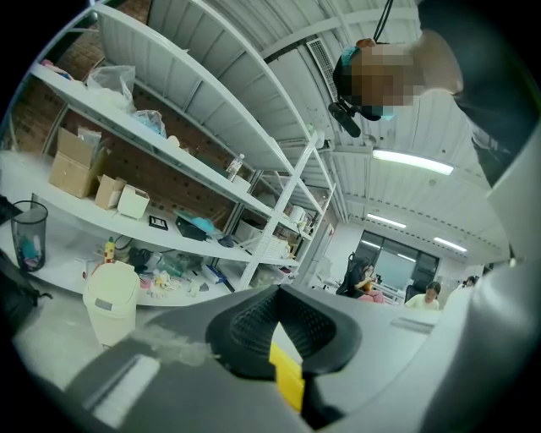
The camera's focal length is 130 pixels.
<question>Find which of the point at (179, 205) and the point at (342, 274) lies farther from the camera.</question>
<answer>The point at (342, 274).</answer>
<question>Estimate the camera's range to the point at (259, 115).</question>
<answer>Roughly 1.07 m.</answer>
<question>Quick one: depth of the point at (306, 178)?</question>
<answer>Roughly 1.93 m.</answer>
<question>Which one is less deep in the scene, the point at (318, 245) or the point at (385, 284)?</question>
<answer>The point at (318, 245).</answer>
